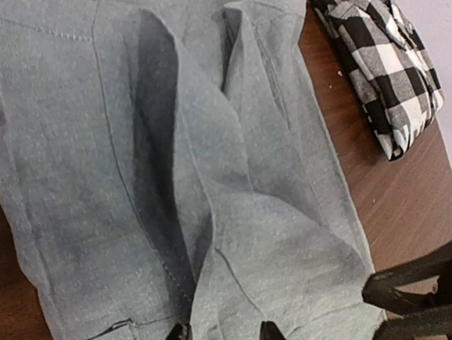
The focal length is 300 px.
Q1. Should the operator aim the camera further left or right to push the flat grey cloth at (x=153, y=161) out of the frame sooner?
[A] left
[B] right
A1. [B] right

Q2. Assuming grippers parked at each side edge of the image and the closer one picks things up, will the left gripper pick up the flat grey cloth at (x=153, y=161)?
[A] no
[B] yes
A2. [B] yes

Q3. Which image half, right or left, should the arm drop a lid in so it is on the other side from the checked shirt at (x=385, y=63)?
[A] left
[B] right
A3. [A] left

